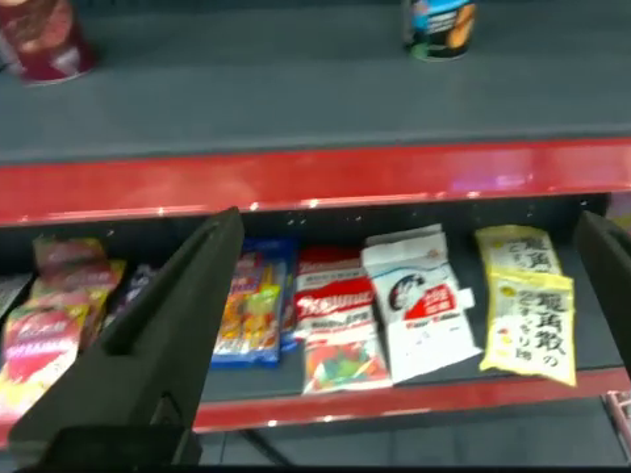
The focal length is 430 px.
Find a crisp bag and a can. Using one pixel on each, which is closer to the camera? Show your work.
Crisp bag: at (408, 264), depth ≈ 69.7 cm
Can: at (437, 19), depth ≈ 38.2 cm
Depths: 38.2 < 69.7
Closer to the camera: can
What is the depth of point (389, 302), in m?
0.662
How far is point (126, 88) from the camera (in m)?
0.379
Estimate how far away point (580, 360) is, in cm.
64.6
